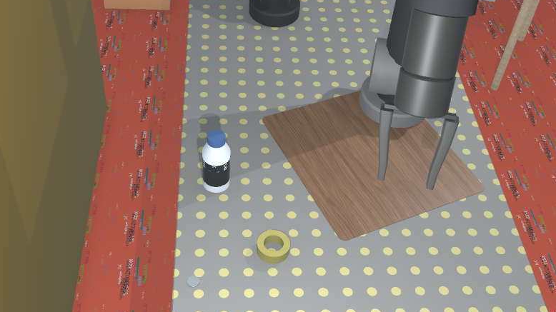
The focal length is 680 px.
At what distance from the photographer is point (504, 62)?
2534 mm

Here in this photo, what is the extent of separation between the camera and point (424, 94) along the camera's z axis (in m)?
0.82

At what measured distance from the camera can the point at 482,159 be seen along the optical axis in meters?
1.28

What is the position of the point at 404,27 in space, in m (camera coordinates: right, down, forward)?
(0.221, -0.226, 1.199)

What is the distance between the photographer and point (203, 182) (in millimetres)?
1182

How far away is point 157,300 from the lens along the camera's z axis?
6.189 feet

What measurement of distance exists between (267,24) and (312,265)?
0.64 m

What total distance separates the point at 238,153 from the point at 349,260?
29.5 centimetres

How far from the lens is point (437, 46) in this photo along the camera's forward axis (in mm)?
796

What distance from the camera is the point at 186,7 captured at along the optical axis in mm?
2870

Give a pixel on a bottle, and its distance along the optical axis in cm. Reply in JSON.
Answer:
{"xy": [216, 162], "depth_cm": 112.4}

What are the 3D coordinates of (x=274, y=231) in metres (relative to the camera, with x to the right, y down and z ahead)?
(-0.006, 0.123, 1.105)

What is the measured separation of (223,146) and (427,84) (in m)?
0.41

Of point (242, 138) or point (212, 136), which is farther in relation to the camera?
point (242, 138)

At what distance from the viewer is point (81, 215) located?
6.472ft

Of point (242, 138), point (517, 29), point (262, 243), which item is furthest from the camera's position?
point (517, 29)

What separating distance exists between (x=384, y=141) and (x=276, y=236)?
30.1 cm
